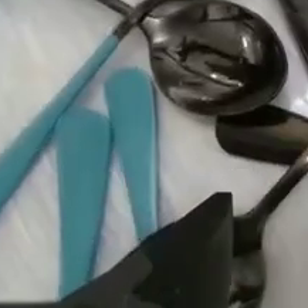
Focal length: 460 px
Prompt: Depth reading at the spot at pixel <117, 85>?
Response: 6.9 in

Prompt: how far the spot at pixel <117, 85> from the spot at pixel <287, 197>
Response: 2.9 in

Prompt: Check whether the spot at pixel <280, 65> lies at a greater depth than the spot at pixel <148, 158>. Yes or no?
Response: no

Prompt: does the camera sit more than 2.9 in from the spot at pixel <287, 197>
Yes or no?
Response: yes

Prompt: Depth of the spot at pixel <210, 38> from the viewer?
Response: 5.8 in

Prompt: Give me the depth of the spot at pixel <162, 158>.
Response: 6.6 in

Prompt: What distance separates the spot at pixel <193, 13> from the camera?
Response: 6.0 in

